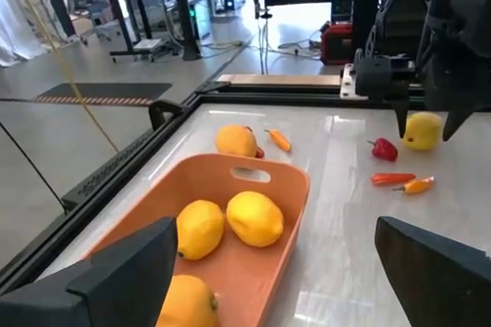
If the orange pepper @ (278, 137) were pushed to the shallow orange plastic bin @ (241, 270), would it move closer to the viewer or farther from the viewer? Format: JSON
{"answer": "closer"}
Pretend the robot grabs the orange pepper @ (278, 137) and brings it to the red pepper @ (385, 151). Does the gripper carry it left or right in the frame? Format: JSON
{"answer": "right"}
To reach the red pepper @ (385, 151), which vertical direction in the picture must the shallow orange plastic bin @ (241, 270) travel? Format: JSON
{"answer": "up"}
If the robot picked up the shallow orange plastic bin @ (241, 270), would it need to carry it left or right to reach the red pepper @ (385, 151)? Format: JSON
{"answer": "right"}
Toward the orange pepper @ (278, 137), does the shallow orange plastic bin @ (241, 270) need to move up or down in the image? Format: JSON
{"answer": "up"}
